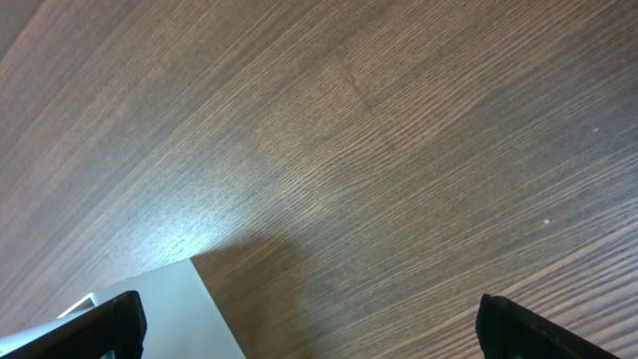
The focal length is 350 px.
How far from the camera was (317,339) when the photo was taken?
296mm

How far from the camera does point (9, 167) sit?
422 mm

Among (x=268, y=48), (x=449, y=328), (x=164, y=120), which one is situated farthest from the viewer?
(x=164, y=120)

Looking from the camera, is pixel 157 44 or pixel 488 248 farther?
pixel 157 44

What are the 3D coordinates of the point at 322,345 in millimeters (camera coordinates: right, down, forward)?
(3, 142, 294)

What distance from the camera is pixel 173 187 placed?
13.41 inches

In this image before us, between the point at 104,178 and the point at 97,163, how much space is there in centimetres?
1.9

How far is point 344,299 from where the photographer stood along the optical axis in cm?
28.7

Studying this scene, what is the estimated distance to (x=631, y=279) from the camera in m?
0.22

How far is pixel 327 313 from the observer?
11.52 inches

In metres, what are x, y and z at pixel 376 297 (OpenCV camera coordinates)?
(0.046, 0.095, 0.279)

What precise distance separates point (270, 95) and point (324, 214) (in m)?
0.11

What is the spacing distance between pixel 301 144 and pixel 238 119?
0.216 feet

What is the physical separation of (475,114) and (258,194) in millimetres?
188

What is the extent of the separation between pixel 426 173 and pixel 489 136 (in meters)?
0.05

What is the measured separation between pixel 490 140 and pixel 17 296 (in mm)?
551

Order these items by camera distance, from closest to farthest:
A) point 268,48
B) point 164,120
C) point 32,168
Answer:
point 268,48 < point 164,120 < point 32,168

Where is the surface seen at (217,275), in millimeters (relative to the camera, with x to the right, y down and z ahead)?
(-95, 91, 327)

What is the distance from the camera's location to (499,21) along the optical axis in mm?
246

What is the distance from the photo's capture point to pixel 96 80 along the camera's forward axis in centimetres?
37.1

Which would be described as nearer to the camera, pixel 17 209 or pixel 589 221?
pixel 589 221

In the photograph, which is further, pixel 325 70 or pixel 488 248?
pixel 325 70

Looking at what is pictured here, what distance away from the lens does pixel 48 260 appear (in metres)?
0.40
